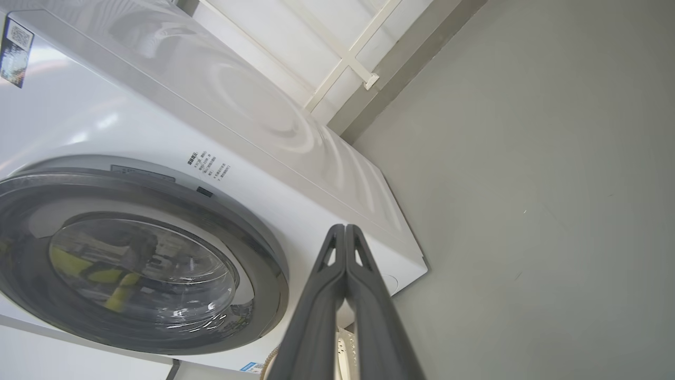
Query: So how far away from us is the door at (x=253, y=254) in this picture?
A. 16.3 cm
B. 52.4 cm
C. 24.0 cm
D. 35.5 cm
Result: D
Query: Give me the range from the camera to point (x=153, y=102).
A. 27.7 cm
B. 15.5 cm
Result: A
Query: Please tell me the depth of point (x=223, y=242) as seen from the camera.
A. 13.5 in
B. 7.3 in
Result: A
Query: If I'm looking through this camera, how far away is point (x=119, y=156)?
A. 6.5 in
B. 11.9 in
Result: B
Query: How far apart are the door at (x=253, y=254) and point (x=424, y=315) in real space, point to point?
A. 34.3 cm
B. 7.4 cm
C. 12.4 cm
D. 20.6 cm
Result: A
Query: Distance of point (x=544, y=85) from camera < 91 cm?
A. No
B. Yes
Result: B
